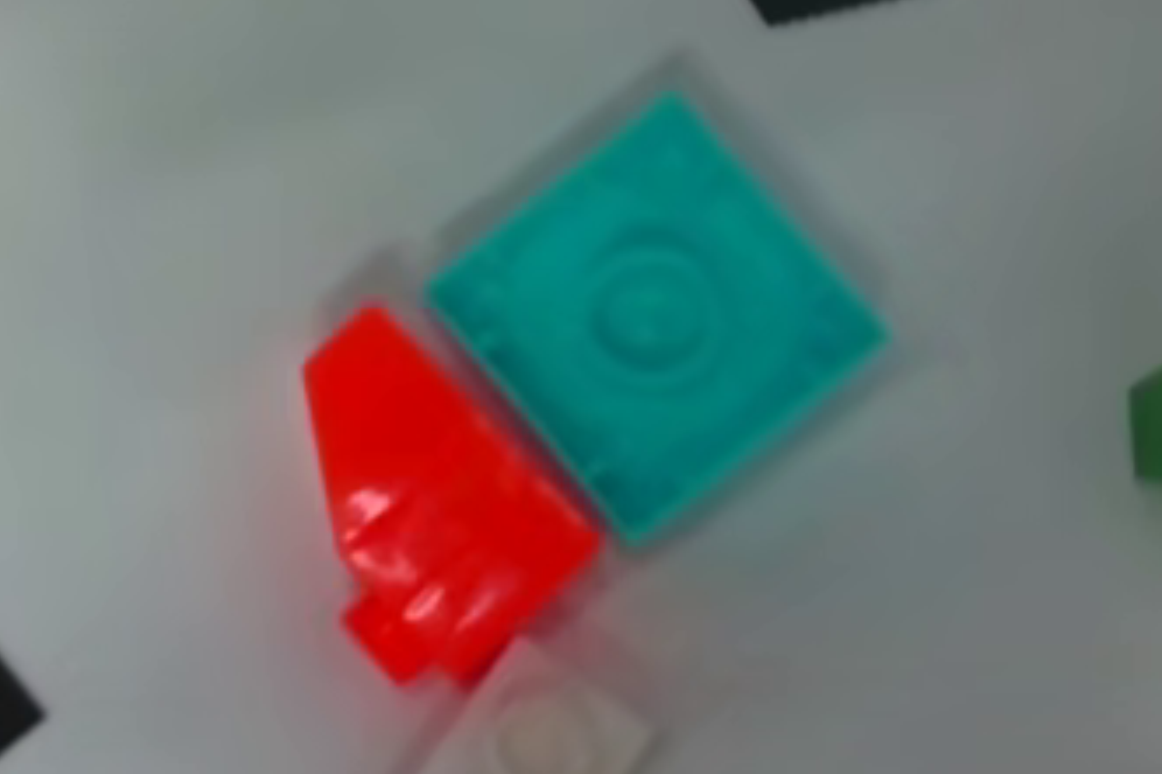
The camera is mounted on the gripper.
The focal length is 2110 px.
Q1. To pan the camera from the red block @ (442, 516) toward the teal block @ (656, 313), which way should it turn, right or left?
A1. Right.

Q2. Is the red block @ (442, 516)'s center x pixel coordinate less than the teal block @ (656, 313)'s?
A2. Yes.

